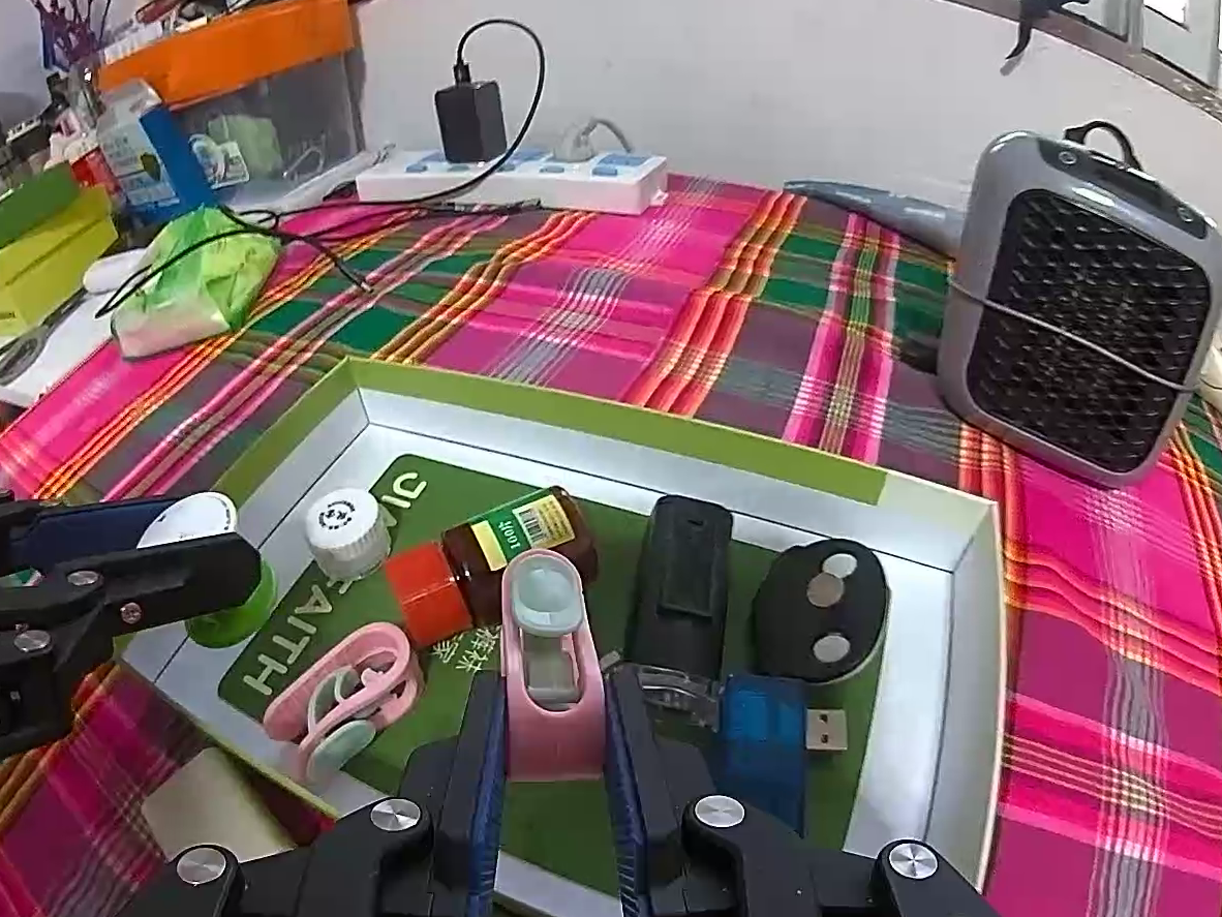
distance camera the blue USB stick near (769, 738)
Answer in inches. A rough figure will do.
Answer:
6 inches or so.
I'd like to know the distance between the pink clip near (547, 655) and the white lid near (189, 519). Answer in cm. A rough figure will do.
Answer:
~11 centimeters
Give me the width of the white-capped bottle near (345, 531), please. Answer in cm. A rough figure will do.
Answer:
About 3 centimeters, judging by the image.
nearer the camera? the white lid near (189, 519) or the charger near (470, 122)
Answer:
Going with the white lid.
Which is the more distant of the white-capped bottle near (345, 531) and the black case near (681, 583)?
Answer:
The white-capped bottle is farther.
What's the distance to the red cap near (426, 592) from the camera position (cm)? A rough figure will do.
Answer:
The depth is 17 centimeters.
